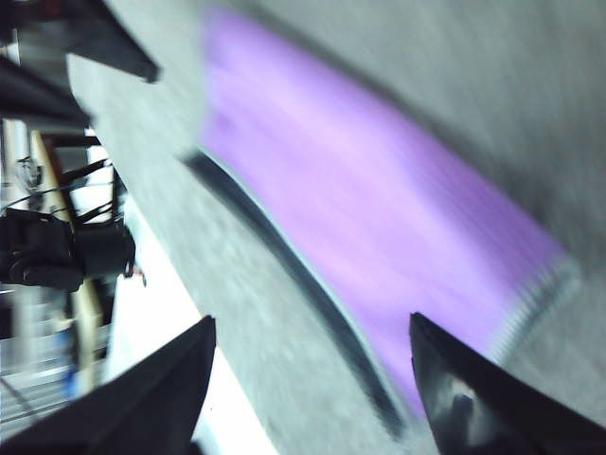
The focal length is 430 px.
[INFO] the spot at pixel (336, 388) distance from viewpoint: 25.0 cm.
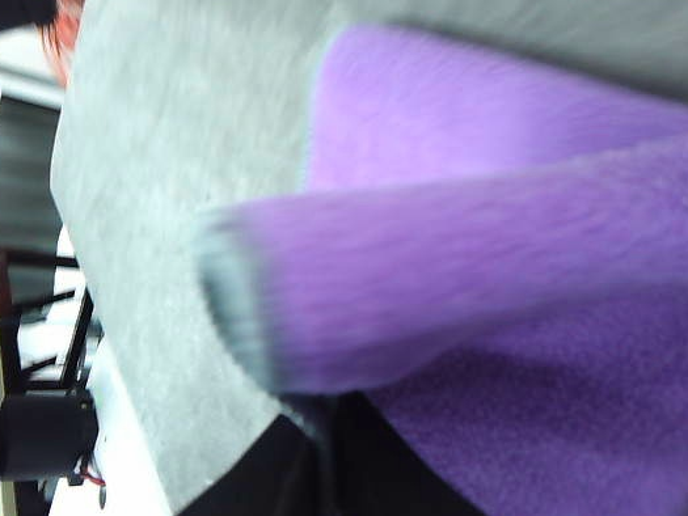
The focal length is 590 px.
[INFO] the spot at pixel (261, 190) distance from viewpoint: 27.2 cm.
